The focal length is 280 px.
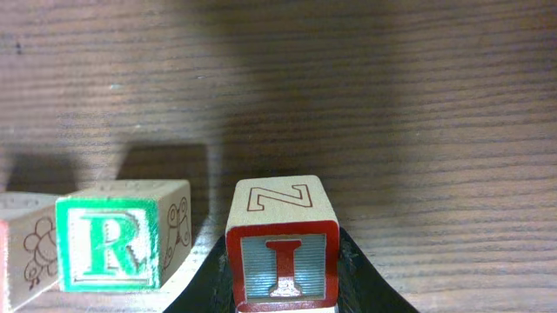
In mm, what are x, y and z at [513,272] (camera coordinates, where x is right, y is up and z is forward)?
(95, -47, 111)

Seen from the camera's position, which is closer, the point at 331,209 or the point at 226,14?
the point at 331,209

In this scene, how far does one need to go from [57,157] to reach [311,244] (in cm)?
10.3

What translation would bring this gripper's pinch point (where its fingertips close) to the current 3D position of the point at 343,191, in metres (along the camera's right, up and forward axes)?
(0.026, 0.021, 0.015)

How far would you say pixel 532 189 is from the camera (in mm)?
109

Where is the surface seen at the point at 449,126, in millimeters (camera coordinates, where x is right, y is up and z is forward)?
(66, 11, 107)

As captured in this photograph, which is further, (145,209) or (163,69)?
(163,69)

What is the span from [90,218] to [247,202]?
0.04m

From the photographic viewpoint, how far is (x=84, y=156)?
109mm

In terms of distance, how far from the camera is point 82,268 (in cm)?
8.1

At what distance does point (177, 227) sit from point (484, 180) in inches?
4.55

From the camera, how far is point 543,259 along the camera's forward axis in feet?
0.36

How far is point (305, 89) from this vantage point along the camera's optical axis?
0.11 meters

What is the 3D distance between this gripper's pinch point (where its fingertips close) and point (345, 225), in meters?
0.03

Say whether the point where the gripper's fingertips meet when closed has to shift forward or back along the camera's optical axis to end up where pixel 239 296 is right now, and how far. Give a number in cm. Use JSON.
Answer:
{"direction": "back", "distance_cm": 1.7}

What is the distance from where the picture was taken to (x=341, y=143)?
10.8 centimetres

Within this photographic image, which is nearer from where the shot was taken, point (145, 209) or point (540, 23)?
point (145, 209)

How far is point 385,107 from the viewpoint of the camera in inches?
4.21

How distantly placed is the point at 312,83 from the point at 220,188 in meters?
0.05

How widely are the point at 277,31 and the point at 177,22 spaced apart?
3.8 cm

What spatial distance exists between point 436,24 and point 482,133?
4.5cm

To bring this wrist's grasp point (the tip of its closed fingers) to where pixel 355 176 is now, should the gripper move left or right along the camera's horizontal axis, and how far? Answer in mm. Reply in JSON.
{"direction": "right", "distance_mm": 31}

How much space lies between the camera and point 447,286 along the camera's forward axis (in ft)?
0.37

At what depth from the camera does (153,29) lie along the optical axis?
105mm

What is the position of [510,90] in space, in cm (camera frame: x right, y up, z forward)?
(8.9, 2.4, 10.6)
